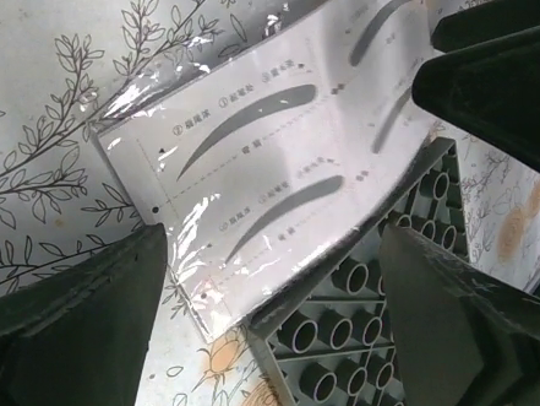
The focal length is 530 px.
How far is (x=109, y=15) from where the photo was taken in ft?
0.418

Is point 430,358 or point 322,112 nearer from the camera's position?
point 430,358

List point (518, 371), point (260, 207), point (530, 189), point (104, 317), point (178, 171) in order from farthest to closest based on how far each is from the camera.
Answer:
point (530, 189) > point (260, 207) > point (178, 171) > point (104, 317) > point (518, 371)

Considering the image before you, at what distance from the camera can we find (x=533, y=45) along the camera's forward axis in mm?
129

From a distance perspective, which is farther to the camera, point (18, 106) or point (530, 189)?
point (530, 189)

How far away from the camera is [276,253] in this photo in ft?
0.625

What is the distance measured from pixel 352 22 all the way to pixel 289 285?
9.9 cm

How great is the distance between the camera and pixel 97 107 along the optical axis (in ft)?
0.431

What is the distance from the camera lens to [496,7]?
0.684 ft

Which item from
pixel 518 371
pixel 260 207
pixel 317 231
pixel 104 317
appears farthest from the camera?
pixel 317 231

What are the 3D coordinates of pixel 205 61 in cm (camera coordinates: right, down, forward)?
(-1.9, -4.1, 15.0)

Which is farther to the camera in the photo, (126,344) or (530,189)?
(530,189)

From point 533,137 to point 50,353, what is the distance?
0.407 feet

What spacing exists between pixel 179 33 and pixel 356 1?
0.251ft

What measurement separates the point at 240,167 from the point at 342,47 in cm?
6.0

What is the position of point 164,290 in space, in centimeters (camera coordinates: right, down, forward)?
(-3.2, 2.6, 16.1)

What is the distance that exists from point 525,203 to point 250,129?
0.856 feet

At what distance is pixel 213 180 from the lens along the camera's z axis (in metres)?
0.163

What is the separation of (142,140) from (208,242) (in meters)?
0.042

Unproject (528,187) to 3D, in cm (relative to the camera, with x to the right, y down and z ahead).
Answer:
(17.3, -1.1, 35.0)

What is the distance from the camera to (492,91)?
137 millimetres

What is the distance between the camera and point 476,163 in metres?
0.287

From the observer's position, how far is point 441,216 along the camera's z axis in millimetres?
258
